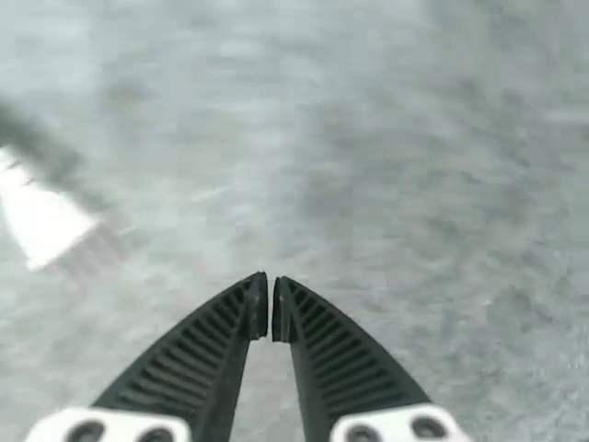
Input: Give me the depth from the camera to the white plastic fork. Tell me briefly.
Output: The white plastic fork sits 14.6 centimetres from the camera.
